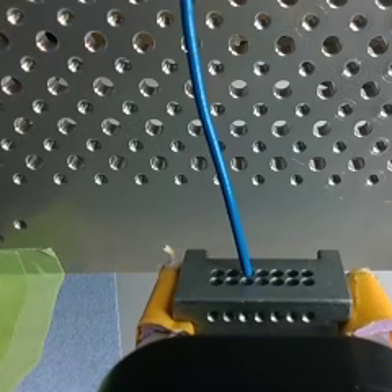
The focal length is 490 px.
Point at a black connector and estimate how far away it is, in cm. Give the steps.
Position in the image: (260, 286)
Opposite edges: (175, 292), (348, 292)
Size in the image = 348 - 175 = 173 px
True size ≈ 4.1 cm
Distance from the camera = focal length * true size / size in the image = 490 * 4.1 / 173 = 11.6 cm
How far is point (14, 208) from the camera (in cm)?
26.1
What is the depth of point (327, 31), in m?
0.209
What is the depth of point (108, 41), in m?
0.208
